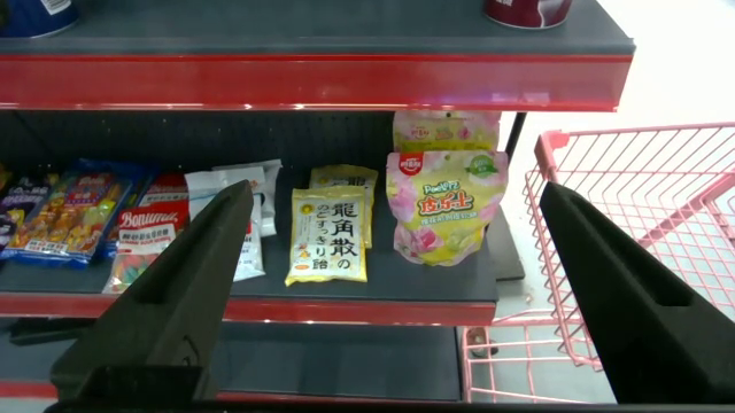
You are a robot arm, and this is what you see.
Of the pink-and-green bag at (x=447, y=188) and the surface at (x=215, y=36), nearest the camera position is the surface at (x=215, y=36).
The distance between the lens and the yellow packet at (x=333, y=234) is 640 millimetres.
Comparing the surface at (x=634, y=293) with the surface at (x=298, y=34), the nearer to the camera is the surface at (x=634, y=293).
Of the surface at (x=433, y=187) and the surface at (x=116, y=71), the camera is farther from the surface at (x=433, y=187).
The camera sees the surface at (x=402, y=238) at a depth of 609 millimetres.
